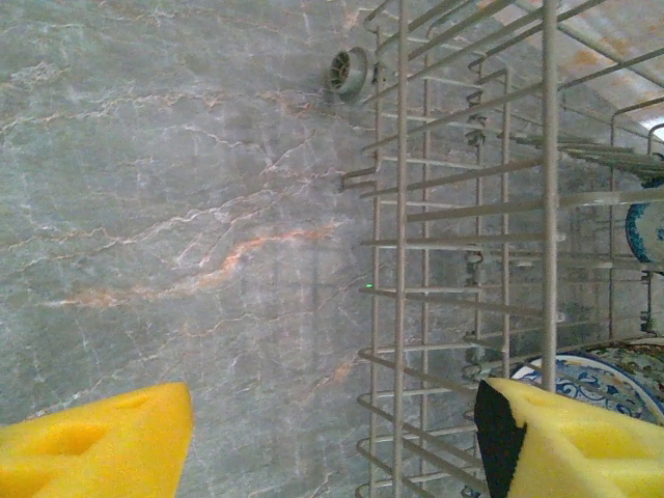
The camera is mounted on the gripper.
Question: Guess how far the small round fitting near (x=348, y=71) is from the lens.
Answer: roughly 26.4 cm

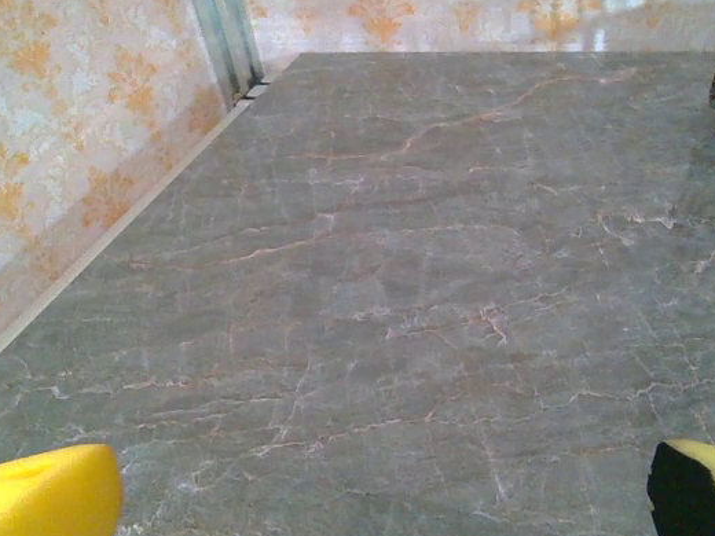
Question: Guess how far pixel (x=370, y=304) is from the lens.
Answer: roughly 24.9 cm

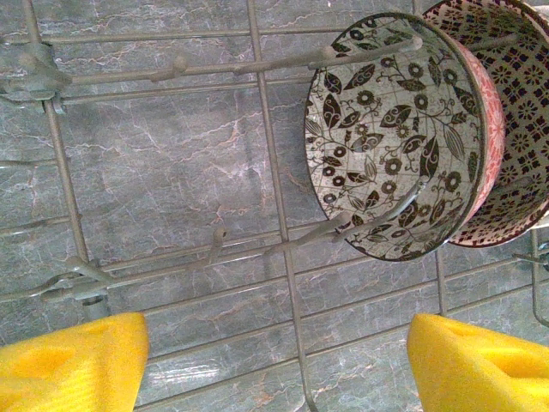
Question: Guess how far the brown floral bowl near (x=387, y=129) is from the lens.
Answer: roughly 21.1 cm

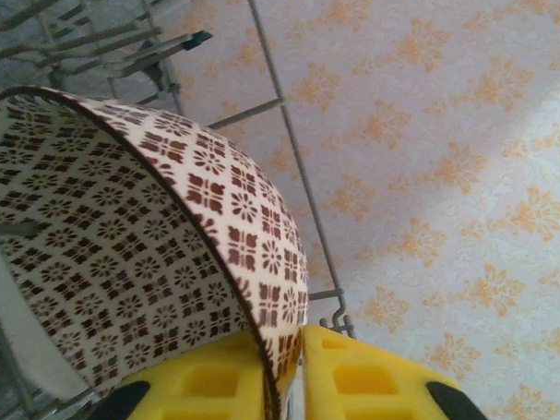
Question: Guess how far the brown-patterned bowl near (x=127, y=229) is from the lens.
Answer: roughly 13.9 cm

